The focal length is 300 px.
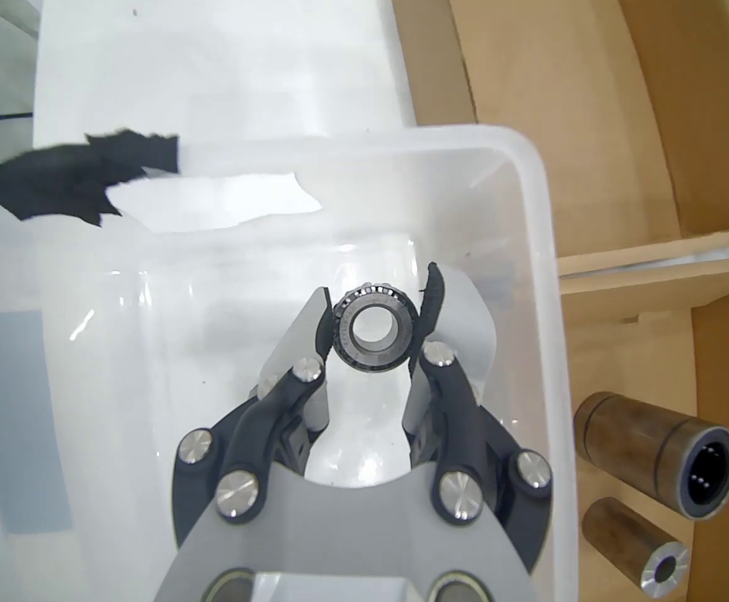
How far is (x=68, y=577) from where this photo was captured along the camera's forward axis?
164 mm

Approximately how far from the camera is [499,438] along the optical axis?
7.7 centimetres

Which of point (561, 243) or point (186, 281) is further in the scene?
point (561, 243)

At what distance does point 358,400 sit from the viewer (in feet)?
0.608

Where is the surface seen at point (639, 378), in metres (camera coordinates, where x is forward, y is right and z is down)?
(0.205, 0.198, 0.057)

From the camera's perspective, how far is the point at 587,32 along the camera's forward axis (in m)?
0.202

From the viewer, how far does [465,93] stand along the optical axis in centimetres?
12.5

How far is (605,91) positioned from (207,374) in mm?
341

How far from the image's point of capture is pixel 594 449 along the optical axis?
0.183 m

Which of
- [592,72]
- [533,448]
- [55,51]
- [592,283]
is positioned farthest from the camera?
[592,72]

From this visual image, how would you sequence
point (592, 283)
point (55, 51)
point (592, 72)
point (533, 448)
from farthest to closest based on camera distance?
1. point (592, 72)
2. point (55, 51)
3. point (592, 283)
4. point (533, 448)

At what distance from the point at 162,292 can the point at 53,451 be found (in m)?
0.115

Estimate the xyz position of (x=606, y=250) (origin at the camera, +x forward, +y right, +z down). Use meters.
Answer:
(0.201, 0.171, -0.035)

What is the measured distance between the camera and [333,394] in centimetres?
18.4

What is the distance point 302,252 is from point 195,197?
0.265 feet

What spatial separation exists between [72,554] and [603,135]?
0.453 m

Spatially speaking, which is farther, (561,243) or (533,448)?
(561,243)

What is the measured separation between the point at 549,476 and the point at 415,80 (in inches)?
8.06

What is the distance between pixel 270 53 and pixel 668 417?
324mm

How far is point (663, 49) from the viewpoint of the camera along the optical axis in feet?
0.624

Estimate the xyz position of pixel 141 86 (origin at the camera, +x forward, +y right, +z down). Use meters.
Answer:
(0.171, -0.141, -0.134)

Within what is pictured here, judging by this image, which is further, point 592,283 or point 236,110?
point 236,110

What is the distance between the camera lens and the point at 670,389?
0.208 meters
